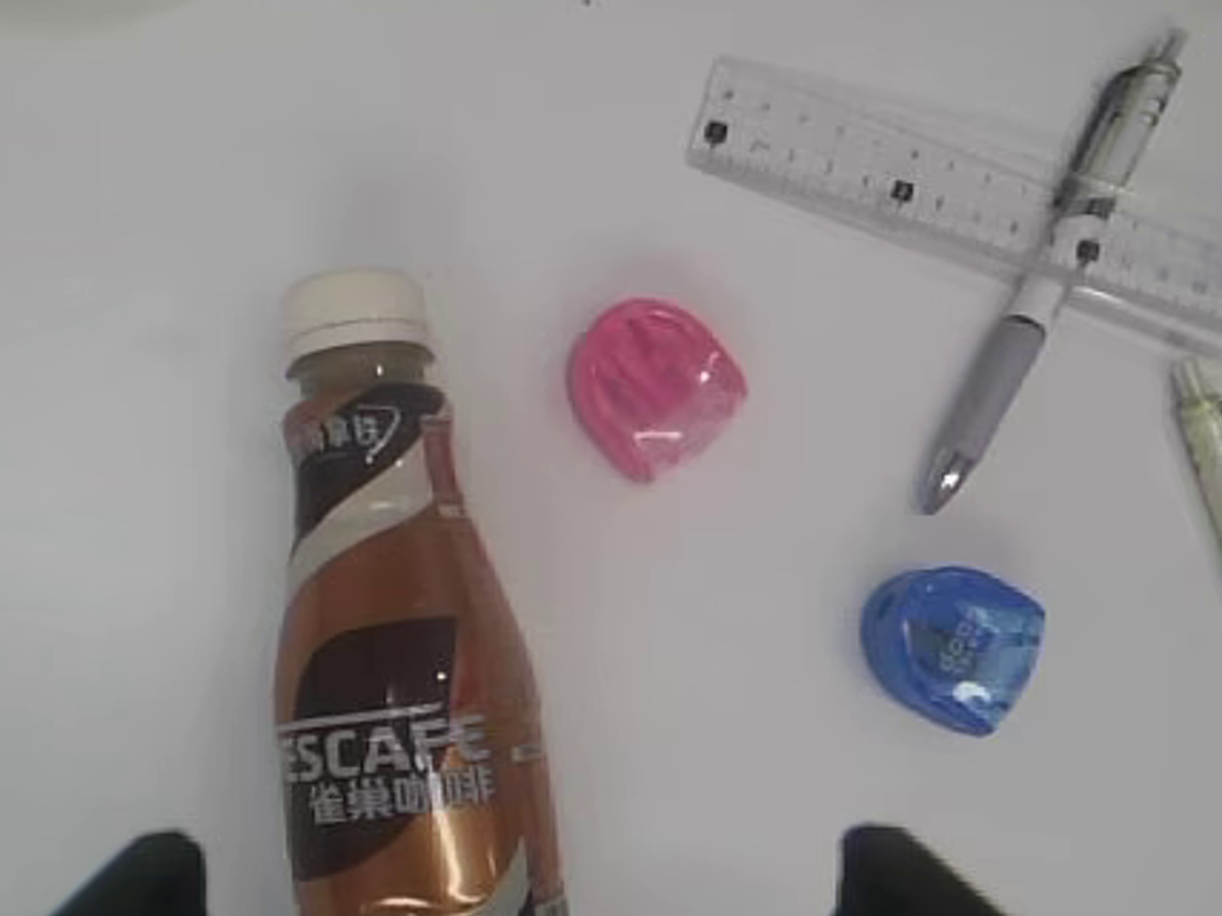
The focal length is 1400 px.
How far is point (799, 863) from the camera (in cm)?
35.0
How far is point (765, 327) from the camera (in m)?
0.36
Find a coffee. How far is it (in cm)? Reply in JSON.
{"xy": [413, 782], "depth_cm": 27.9}
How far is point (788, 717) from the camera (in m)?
0.35
